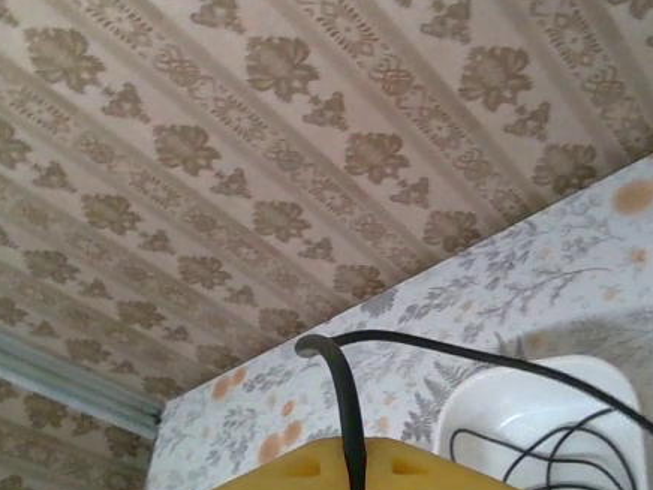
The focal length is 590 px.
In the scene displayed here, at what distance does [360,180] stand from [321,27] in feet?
0.57

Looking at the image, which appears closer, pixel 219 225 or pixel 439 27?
pixel 439 27

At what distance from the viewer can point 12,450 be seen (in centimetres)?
84.0

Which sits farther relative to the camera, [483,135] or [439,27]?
[483,135]

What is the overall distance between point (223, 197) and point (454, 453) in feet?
1.17

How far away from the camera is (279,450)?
704 mm

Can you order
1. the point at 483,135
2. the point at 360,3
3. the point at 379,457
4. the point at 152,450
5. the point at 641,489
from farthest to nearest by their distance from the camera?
the point at 152,450
the point at 483,135
the point at 360,3
the point at 641,489
the point at 379,457

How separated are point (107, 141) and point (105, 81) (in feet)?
0.24

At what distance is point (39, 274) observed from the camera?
765 millimetres

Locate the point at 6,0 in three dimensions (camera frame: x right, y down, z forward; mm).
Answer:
(-268, -205, 496)

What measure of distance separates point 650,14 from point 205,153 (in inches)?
16.76

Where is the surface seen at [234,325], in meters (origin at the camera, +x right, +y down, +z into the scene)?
(-0.129, 0.114, 0.828)

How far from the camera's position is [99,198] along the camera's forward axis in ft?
2.17

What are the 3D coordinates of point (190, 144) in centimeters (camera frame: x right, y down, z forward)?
(-13.7, -10.2, 59.8)

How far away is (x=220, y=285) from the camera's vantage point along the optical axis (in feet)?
2.51

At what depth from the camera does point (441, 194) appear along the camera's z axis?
0.63 metres

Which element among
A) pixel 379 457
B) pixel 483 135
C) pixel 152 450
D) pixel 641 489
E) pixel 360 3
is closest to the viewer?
pixel 379 457

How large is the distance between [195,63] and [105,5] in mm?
85

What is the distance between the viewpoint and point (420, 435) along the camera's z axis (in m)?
0.57

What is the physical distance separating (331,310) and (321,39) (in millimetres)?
387

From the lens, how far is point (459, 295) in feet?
2.07

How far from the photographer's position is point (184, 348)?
877 millimetres
